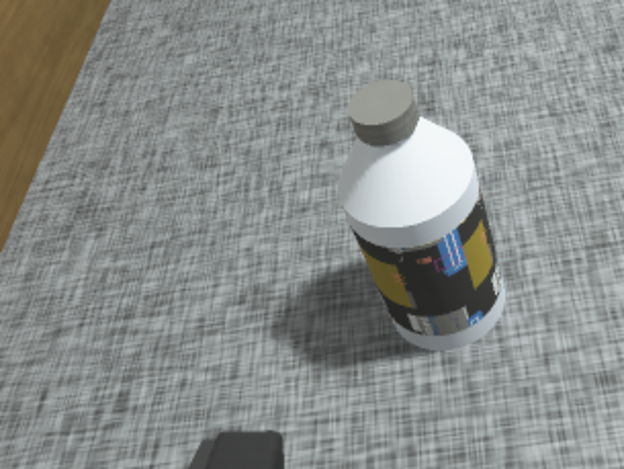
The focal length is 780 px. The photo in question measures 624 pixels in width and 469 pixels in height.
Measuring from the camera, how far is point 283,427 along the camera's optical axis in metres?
0.44

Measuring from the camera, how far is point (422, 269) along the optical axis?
0.38 metres

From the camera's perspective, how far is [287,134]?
594 mm

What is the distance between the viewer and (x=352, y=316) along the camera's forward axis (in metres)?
0.47

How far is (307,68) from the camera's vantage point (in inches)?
25.22

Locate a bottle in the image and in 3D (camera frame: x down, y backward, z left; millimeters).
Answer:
(420,220), at (-6, -353, -49)

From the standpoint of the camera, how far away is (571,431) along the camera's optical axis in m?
0.38

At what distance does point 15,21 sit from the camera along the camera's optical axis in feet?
3.24

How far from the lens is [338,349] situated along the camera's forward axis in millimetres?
456
